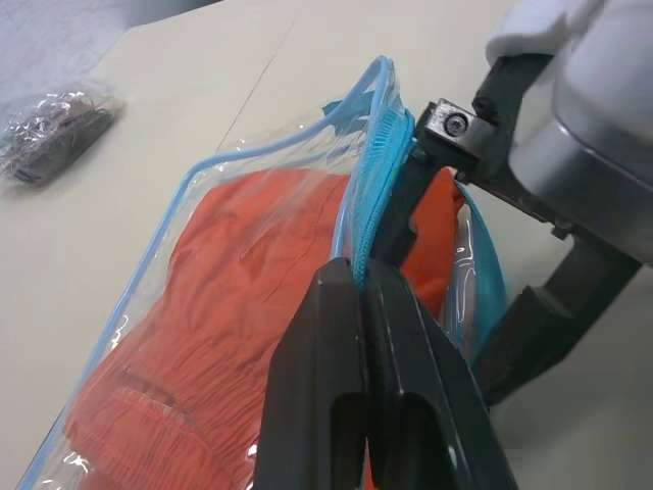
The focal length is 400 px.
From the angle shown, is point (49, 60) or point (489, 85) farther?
point (49, 60)

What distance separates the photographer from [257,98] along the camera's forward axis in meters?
0.40

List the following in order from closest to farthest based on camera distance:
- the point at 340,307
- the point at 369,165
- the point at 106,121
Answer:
the point at 340,307
the point at 369,165
the point at 106,121

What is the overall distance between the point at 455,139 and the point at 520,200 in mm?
26

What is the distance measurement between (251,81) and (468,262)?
0.35 metres

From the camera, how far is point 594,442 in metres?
0.13

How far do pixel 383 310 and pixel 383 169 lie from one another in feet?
0.15

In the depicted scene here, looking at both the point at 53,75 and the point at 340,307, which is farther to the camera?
the point at 53,75

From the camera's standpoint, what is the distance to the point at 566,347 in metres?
0.11

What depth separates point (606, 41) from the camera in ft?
0.26

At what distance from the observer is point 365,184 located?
0.10 meters

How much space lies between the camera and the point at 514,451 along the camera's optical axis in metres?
0.14

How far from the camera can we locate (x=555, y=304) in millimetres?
112

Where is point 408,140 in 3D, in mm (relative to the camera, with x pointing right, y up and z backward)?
(22, 28, -107)

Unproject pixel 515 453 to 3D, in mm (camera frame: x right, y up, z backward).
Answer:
(66, -72, -139)

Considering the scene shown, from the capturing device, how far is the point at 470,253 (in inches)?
7.22

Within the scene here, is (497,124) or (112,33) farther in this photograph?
(112,33)

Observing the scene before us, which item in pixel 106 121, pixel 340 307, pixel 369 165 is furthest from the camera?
pixel 106 121

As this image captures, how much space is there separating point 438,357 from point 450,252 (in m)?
0.12

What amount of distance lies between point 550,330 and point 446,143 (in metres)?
0.06

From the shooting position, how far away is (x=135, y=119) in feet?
1.66

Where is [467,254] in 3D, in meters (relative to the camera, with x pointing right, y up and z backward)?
(0.064, -0.004, -0.183)

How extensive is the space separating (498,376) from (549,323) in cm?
2.3
